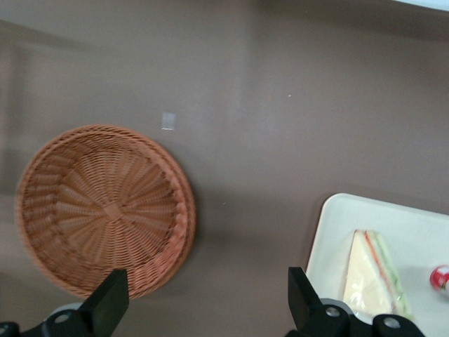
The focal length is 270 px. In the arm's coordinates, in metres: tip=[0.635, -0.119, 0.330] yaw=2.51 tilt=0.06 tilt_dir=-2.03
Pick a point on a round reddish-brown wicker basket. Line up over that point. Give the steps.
Round reddish-brown wicker basket: pixel (106, 211)
Going straight down, the gripper lands at: (221, 182)
Gap right in the picture ≈ -0.207 m
Gap up in the picture ≈ -0.047 m
Picture right, in the arm's axes = (cos(yaw), sin(yaw)) = (cos(2.51), sin(2.51)) = (-0.807, 0.590)
Picture up, in the arm's axes = (-sin(yaw), cos(yaw)) = (-0.590, -0.807)
Move = gap right * picture right + gap up * picture up = -0.207 * (-0.807, 0.590) + (-0.047) * (-0.590, -0.807) = (0.195, -0.084) m
Goal = tip + move = (0.635, -0.119) + (0.195, -0.084) = (0.830, -0.203) m
Distance to move = sqrt(0.195^2 + (-0.084)^2) = 0.212 m
Lined up before the move (within 0.02 m)? 0.212 >= 0.02, so no
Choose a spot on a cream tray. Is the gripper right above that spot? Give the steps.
Cream tray: pixel (330, 232)
Going straight down, the gripper lands at: (221, 182)
Gap right in the picture ≈ 0.198 m
Gap up in the picture ≈ -0.094 m
Picture right, in the arm's axes = (cos(yaw), sin(yaw)) = (cos(2.51), sin(2.51)) = (-0.807, 0.590)
Picture up, in the arm's axes = (-sin(yaw), cos(yaw)) = (-0.590, -0.807)
Move = gap right * picture right + gap up * picture up = 0.198 * (-0.807, 0.590) + (-0.094) * (-0.590, -0.807) = (-0.104, 0.193) m
Goal = tip + move = (0.635, -0.119) + (-0.104, 0.193) = (0.531, 0.074) m
Distance to move = sqrt((-0.104)^2 + 0.193^2) = 0.219 m
Lined up (within 0.02 m)? 0.219 >= 0.02, so no
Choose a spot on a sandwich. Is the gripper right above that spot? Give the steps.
Sandwich: pixel (372, 277)
Going straight down, the gripper lands at: (221, 182)
Gap right in the picture ≈ 0.264 m
Gap up in the picture ≈ -0.168 m
Picture right, in the arm's axes = (cos(yaw), sin(yaw)) = (cos(2.51), sin(2.51)) = (-0.807, 0.590)
Picture up, in the arm's axes = (-sin(yaw), cos(yaw)) = (-0.590, -0.807)
Move = gap right * picture right + gap up * picture up = 0.264 * (-0.807, 0.590) + (-0.168) * (-0.590, -0.807) = (-0.114, 0.291) m
Goal = tip + move = (0.635, -0.119) + (-0.114, 0.291) = (0.521, 0.172) m
Distance to move = sqrt((-0.114)^2 + 0.291^2) = 0.313 m
Lined up (within 0.02 m)? 0.313 >= 0.02, so no
